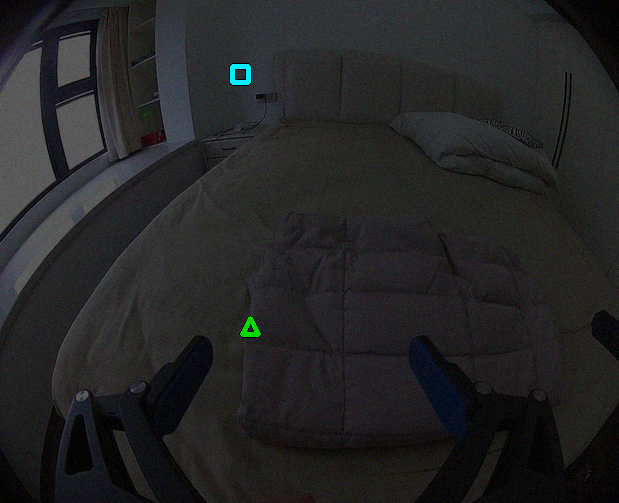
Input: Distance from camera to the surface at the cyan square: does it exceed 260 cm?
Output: Nope.
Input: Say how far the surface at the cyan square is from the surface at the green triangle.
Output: Approximately 214.3 cm.
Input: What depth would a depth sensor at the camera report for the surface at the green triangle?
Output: Approximately 24.9 cm.
